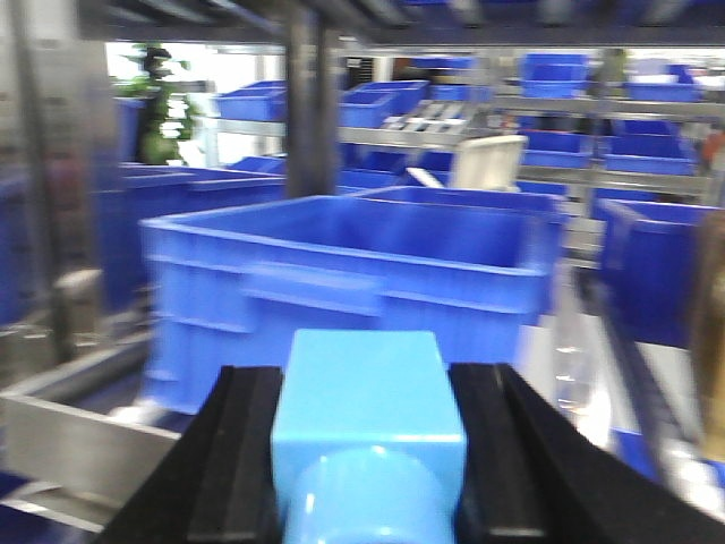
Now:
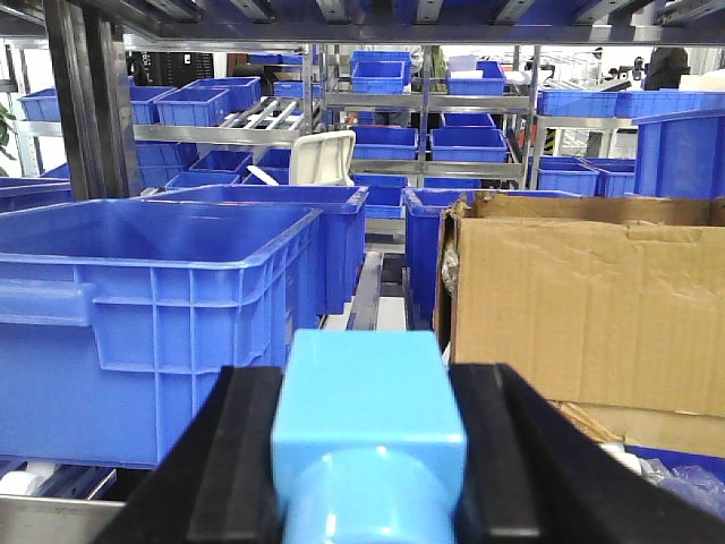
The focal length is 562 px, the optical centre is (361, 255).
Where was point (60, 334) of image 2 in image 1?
[339, 319]
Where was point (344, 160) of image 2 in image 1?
[509, 166]
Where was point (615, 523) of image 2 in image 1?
on the gripper
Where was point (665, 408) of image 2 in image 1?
out of view
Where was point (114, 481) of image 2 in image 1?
hidden
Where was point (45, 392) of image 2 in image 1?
hidden
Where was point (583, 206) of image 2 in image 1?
out of view
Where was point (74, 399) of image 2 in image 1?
hidden
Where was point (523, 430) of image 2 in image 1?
on the gripper
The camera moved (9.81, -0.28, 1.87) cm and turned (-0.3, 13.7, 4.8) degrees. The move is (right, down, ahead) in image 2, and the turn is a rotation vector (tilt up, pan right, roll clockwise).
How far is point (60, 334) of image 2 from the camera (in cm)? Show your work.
Same point in image 1: (339, 319)
Lens distortion: small
Corrected for the turn = (339, 319) rotated by (0.3, -13.7, -4.8) degrees = (206, 326)
Shift in x = 206 - 60 = 146 px
Pixels from centre = 206 - 361 = -155 px
Depth = (focal length * move right - pixels from centre * move ahead) / shift = (562 * 9.81 - (-155) * 1.87) / 146 = (5513.22 - (-289.85)) / 146 = 5803.07 / 146 = 39.7 cm
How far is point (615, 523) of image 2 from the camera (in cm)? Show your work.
Same point in image 1: it moves with the camera, so can't triangulate
Depth by eye ≈ 6.7 cm
